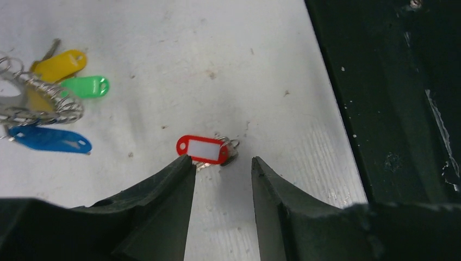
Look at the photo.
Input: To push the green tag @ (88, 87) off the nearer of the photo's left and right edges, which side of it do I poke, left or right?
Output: right
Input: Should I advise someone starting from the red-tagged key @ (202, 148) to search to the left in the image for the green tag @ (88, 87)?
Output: yes
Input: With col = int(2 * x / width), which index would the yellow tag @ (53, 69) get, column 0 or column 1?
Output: column 0
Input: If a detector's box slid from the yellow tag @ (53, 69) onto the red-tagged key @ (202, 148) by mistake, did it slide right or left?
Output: right
